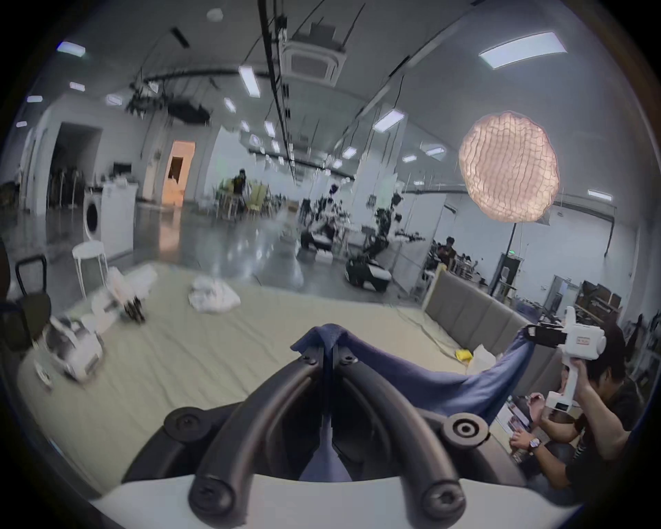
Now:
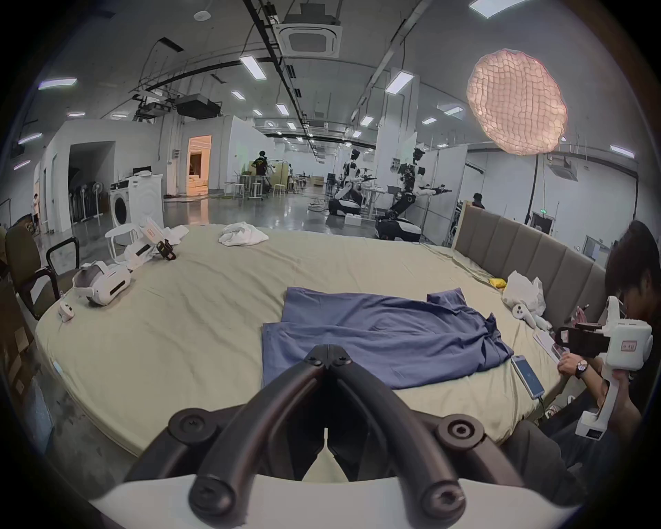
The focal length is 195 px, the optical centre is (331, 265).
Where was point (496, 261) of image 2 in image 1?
[464, 330]
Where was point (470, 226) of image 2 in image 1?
[442, 293]
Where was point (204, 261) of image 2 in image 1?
[176, 335]
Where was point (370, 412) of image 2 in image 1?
on the gripper
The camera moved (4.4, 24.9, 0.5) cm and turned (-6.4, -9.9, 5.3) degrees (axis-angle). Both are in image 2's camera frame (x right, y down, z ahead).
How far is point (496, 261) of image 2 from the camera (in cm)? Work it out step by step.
In image 1: (464, 330)
Lens distortion: too large to triangulate
Depth ≈ 87.2 cm
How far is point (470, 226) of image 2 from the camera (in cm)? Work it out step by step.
In image 1: (442, 293)
Lens distortion: too large to triangulate
Depth ≈ 110.3 cm
